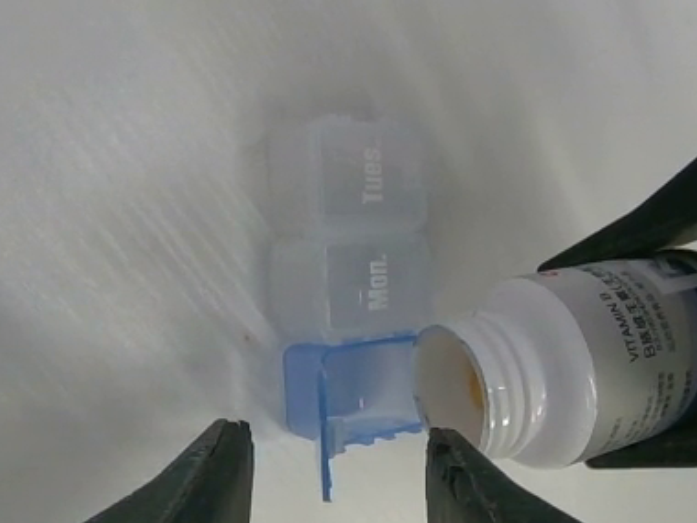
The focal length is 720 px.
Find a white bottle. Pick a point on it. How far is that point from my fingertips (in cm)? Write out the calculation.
Where the fingertips would meet: pixel (337, 441), depth ≈ 14.9 cm
White bottle: pixel (578, 362), depth ≈ 16.4 cm
Ahead = object depth - fingertip depth = 16.4 - 14.9 = 1.5 cm
Right of the fingertips ≈ 5.5 cm
Down from the fingertips ≈ -1.6 cm
Straight-line distance = √(ahead² + right² + down²) = √(1.5² + 5.5² + (-1.6)²) = 5.9 cm
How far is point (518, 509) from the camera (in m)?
0.098
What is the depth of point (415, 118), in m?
0.229
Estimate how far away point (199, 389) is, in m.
0.186
